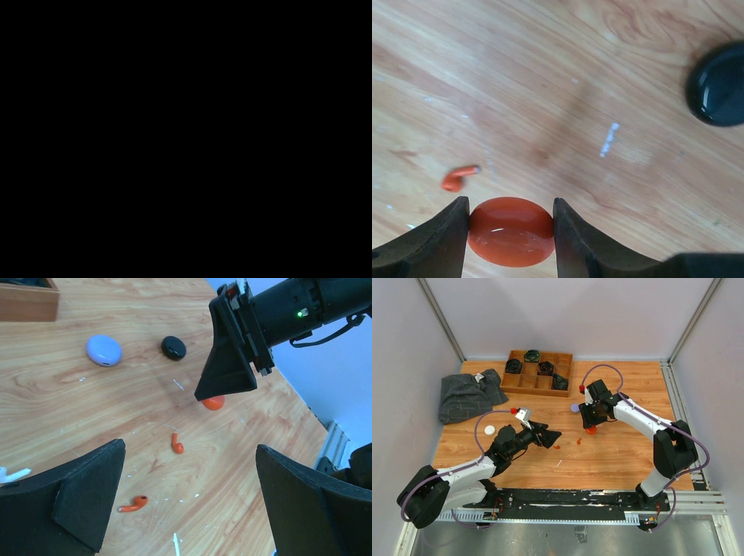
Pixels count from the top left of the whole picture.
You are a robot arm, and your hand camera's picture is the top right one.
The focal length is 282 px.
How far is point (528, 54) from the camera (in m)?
0.18
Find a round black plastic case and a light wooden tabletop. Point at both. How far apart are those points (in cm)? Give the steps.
Round black plastic case: pixel (724, 83), depth ≈ 15.7 cm
Light wooden tabletop: pixel (533, 84), depth ≈ 19.0 cm
Gap in the image plane ≈ 10.7 cm
Depth gap = 19.0 − 15.7 = 3.3 cm
Total distance = √(gap in the image plane² + depth gap²) = √(10.7² + 3.3²) = 11.2 cm
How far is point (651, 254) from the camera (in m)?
0.23
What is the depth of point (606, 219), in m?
0.23
